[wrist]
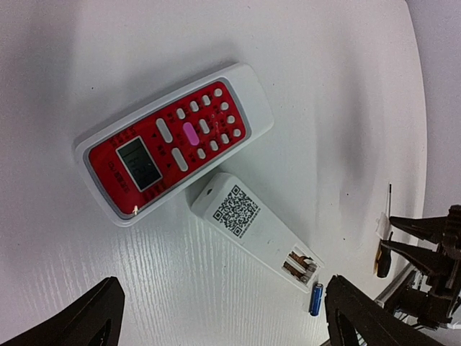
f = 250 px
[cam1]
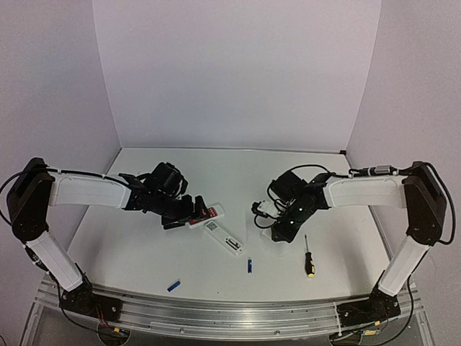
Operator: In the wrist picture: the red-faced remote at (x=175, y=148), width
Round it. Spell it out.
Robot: Two inches.
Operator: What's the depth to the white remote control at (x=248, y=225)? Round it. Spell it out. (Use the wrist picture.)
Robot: Six inches.
